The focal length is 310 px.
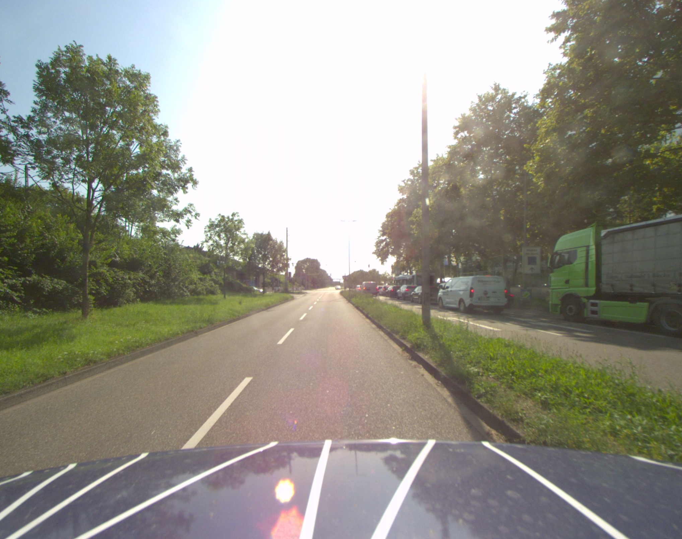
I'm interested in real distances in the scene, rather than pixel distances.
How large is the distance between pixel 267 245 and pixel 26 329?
30.0 meters

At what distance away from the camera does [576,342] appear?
846cm

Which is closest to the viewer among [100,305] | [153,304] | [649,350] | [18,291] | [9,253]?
[649,350]

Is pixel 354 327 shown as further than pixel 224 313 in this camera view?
No

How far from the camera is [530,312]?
721 inches

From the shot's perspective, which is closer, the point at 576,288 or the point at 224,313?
the point at 576,288

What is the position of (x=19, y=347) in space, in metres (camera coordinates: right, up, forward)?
(-7.70, -1.86, 6.86)

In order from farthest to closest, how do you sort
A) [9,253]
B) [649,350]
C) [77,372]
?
1. [9,253]
2. [649,350]
3. [77,372]

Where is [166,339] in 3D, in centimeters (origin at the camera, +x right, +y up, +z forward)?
(-508, -204, 854)

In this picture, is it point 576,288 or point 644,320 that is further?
point 576,288

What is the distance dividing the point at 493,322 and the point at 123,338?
13.3 metres

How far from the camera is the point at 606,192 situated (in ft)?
51.5

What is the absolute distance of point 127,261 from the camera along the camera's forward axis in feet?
54.9

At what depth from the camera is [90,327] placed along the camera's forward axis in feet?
32.7

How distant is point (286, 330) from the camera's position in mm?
11352

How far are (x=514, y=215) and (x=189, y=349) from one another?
80.1 ft

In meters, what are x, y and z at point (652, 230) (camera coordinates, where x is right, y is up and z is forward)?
(9.43, 1.14, 9.82)

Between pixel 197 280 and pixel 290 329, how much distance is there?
20.6 metres

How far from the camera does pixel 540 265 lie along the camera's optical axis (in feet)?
72.3

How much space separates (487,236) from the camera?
25908mm

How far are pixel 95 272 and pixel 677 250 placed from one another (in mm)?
20866

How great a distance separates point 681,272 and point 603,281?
2420 mm

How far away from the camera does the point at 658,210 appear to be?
15.0m
